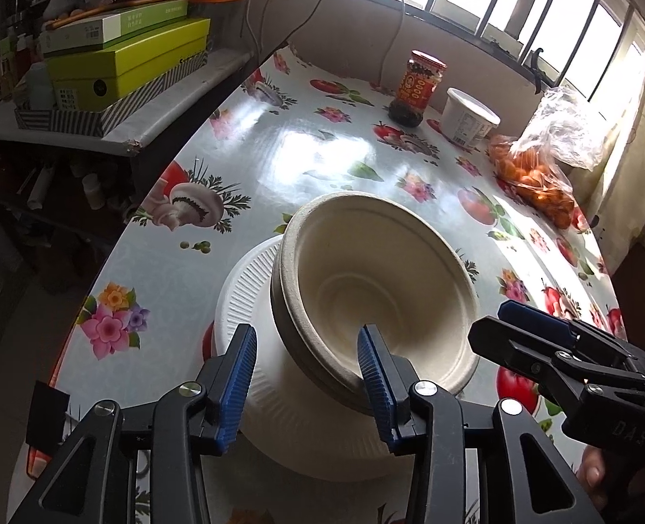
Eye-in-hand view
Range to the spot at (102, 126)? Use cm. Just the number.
26
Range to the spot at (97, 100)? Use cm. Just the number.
27
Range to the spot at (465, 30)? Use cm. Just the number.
49
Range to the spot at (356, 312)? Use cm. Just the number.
19
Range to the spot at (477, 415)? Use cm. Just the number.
7
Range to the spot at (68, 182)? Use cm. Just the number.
53
